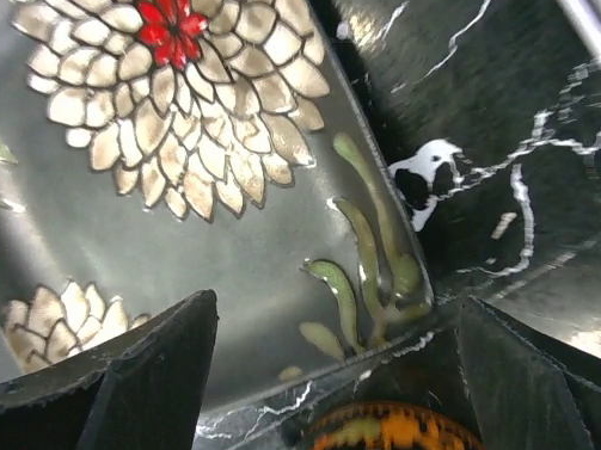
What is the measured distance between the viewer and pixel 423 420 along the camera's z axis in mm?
170

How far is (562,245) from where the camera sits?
16.0 cm

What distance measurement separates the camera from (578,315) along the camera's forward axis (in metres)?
0.162

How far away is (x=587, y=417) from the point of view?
67 mm

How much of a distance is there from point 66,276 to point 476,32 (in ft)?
0.669

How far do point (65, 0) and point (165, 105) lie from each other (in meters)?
0.053

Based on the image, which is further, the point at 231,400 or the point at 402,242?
the point at 231,400

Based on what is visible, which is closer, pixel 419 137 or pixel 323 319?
pixel 419 137

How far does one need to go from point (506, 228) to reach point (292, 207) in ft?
0.271

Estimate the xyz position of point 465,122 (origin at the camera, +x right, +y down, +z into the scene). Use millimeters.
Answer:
(58, -36, 163)

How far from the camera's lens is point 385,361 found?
0.630ft

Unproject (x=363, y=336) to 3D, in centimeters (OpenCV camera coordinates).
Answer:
(2.6, 4.6, 19.0)

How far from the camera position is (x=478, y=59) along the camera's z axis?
0.515 feet

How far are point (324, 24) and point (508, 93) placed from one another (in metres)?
0.070

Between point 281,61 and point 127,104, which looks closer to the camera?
point 281,61

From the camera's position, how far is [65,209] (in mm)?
220

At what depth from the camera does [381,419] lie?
0.172m
